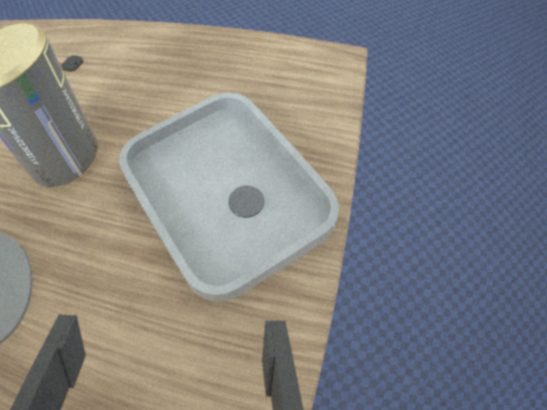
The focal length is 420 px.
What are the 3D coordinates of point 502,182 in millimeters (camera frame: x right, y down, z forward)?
(718, -67, 1172)

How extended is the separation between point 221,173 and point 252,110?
0.058 m

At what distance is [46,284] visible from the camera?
0.870ft

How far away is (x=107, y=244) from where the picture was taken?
0.929ft

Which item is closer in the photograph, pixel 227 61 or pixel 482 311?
pixel 227 61

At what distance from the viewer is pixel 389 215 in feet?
3.636

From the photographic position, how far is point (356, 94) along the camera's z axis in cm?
35.8

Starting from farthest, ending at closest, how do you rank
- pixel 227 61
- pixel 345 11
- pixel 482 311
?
1. pixel 345 11
2. pixel 482 311
3. pixel 227 61

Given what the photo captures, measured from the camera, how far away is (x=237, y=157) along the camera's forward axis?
31.8cm

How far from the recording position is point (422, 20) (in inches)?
61.28

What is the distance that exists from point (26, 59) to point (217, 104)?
16.1 centimetres

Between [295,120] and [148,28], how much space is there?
7.95 inches

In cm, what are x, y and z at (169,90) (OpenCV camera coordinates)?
(-9.2, -10.3, 35.7)

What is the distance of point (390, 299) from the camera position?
99.4cm

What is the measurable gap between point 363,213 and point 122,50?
844mm

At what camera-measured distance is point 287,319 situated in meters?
0.262
